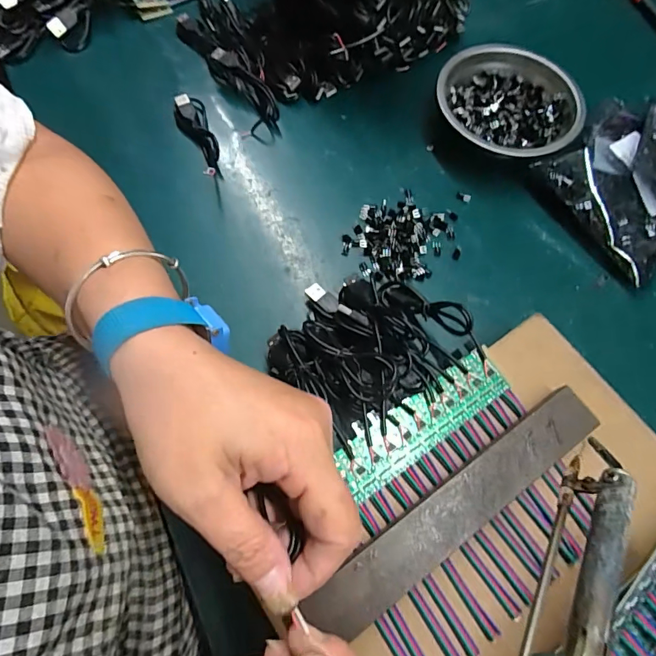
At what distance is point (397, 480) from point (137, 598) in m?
0.187

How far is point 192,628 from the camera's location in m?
0.304

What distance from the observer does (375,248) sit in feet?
1.200

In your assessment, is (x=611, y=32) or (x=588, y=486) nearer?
(x=588, y=486)

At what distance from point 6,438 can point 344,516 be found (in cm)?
16.3

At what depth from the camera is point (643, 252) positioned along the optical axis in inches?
14.58

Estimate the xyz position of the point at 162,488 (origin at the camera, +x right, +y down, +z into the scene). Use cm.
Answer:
(-6.1, 6.0, 16.2)

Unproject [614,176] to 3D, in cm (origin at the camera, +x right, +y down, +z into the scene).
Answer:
(25.0, -13.2, 38.1)

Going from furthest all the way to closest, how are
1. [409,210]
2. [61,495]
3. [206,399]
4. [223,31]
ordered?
1. [223,31]
2. [409,210]
3. [61,495]
4. [206,399]

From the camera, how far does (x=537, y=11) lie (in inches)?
22.43

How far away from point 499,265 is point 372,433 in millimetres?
197

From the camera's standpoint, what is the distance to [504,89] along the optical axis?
43.4 cm

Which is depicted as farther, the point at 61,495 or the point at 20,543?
the point at 61,495

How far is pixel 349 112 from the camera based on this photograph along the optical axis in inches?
16.76

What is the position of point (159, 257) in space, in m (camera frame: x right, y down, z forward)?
(-0.092, -0.038, 0.237)

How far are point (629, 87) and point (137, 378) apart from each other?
0.653m

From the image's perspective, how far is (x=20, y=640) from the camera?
175 millimetres

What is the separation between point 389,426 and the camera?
0.275 meters

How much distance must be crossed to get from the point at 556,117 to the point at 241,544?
0.439 metres

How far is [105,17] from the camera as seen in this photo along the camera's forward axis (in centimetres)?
44.2

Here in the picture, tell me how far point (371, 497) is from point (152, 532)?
15.2 centimetres

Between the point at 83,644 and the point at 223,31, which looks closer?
the point at 83,644

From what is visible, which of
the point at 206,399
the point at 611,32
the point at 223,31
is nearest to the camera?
the point at 206,399
